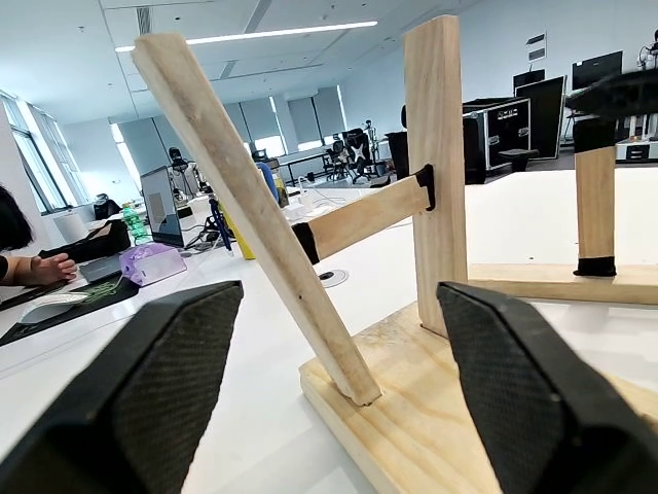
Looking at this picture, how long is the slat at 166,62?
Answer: 20.7 centimetres.
